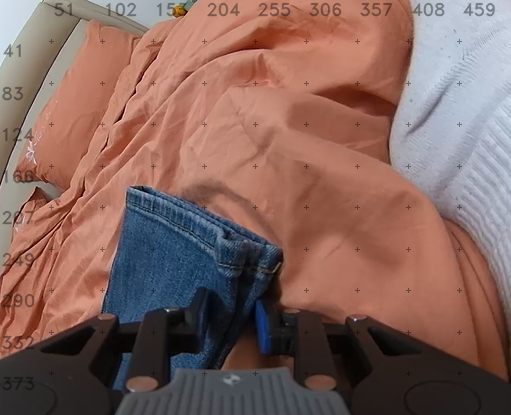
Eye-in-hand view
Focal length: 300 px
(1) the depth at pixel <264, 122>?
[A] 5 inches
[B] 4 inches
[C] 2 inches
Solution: A
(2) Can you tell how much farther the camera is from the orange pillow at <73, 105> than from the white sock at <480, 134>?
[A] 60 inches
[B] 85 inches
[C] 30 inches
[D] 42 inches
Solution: C
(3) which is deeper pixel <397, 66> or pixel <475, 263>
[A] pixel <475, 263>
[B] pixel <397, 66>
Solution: B
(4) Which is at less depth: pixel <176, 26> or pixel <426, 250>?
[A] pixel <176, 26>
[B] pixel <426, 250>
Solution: B
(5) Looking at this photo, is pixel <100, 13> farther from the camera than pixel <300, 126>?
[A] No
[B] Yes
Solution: B
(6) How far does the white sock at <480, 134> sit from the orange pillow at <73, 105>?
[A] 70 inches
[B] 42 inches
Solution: B
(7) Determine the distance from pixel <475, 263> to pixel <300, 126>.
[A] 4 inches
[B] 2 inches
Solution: A
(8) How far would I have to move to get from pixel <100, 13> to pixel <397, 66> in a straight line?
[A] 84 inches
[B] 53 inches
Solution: B
